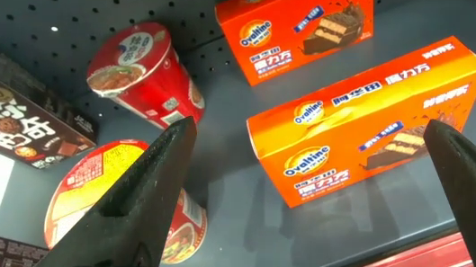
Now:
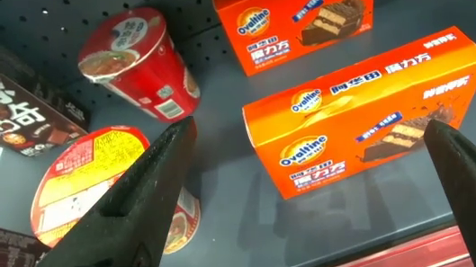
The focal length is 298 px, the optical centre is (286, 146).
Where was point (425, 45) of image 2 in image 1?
[424, 55]
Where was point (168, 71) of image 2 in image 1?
[173, 83]
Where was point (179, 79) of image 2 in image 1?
[184, 91]
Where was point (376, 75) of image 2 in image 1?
[377, 87]
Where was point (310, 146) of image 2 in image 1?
[314, 156]
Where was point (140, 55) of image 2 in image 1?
[147, 69]
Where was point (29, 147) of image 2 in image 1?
[39, 160]
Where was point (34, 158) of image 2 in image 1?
[45, 170]
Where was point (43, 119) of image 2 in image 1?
[53, 132]
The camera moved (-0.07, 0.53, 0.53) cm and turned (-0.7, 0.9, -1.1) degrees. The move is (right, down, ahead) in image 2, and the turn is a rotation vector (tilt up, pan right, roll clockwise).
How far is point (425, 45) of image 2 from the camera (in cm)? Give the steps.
Match in image 1: (424, 55)
Lens distortion: small
Without the rotation = (424, 55) rotated by (0.7, -0.9, 1.1) degrees = (421, 54)
Parallax in y = 54 - 45 = 9 px, too small to triangulate
Depth ≈ 21.8 cm
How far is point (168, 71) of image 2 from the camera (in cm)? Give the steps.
Match in image 1: (173, 83)
Lens distortion: small
Without the rotation = (173, 83) rotated by (0.7, -0.9, 1.1) degrees = (169, 77)
Parallax in y = 77 - 71 = 6 px, too small to triangulate
Depth ≈ 31.2 cm
